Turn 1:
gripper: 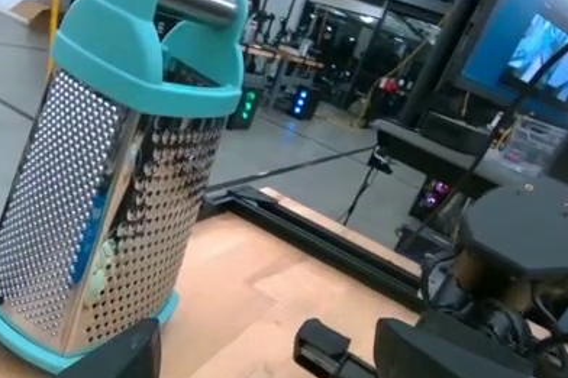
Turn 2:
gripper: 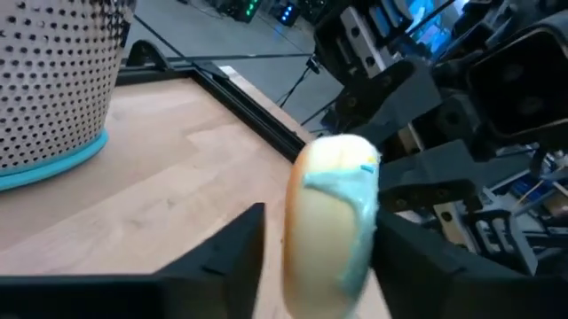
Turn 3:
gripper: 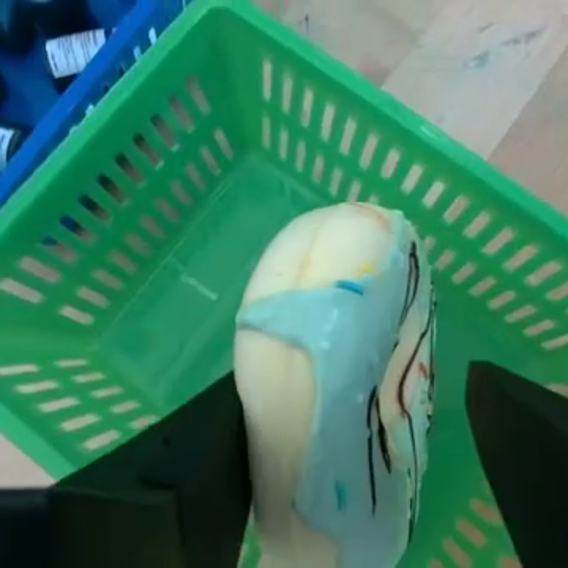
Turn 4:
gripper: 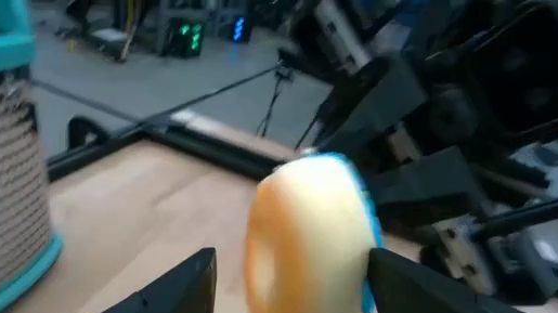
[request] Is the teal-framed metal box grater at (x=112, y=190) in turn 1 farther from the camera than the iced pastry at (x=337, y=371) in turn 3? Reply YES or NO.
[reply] YES
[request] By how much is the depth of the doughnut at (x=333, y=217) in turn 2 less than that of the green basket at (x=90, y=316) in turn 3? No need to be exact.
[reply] 8cm
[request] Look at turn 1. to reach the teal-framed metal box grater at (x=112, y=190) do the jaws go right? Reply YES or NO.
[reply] NO
